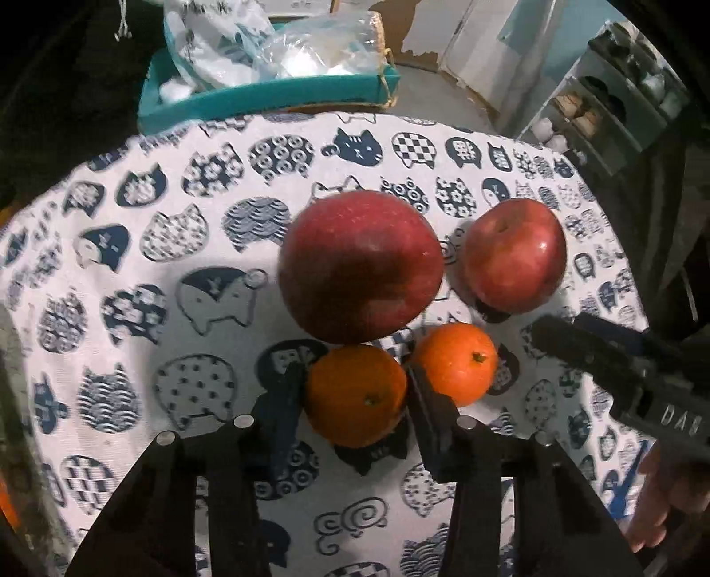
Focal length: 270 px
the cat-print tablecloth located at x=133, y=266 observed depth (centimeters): 11.4
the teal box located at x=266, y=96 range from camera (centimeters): 23.8
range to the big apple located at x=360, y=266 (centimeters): 8.9
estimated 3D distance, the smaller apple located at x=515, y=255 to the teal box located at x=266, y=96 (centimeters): 30.4
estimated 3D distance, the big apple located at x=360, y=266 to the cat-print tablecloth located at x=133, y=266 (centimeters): 12.6
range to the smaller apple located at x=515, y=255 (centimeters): 12.3
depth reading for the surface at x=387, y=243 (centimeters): 9.2
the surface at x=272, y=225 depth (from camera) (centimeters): 14.7
